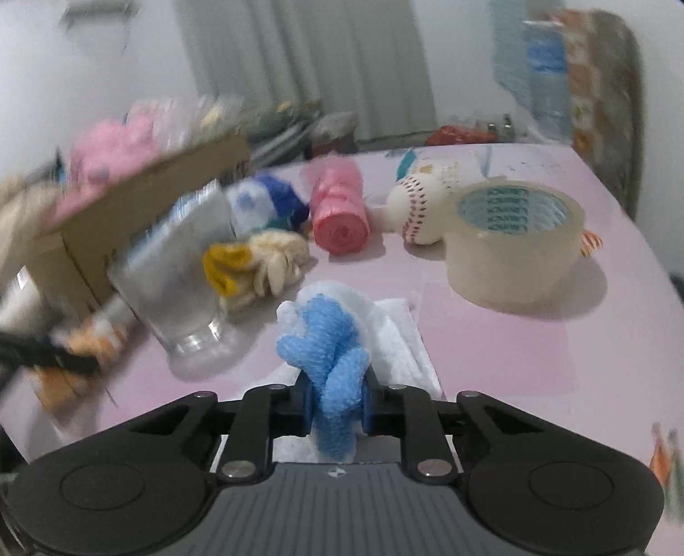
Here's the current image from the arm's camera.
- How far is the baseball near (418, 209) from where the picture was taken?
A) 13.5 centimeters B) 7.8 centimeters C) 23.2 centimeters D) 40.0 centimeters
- C
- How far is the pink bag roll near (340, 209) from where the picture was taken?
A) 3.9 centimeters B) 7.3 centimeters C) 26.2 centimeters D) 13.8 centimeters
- C
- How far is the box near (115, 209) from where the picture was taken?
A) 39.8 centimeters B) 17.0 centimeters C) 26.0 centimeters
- C
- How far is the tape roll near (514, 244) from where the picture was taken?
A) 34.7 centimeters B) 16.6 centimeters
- B
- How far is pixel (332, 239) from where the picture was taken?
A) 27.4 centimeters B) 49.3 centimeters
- A
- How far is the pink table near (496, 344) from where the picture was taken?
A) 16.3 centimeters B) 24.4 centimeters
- A
